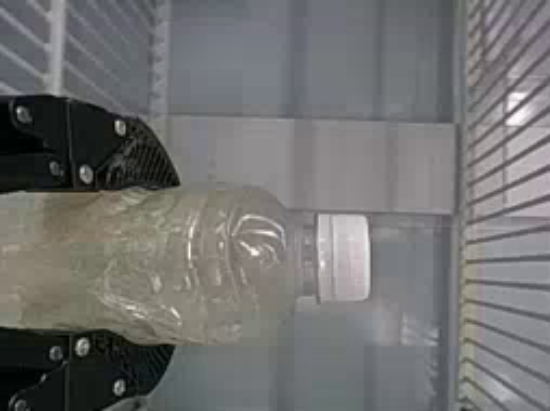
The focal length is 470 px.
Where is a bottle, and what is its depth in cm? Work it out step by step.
Location: (180, 264)
Edge pixels: (179, 189), (179, 342)
Size in pixels = 342 − 189 = 153 px
True size ≈ 4.8 cm
Distance from the camera = focal length × true size ÷ size in pixels = 470 × 4.8 ÷ 153 = 14.7 cm
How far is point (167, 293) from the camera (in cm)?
13.8
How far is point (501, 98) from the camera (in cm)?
34.6
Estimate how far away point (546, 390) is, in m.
0.438
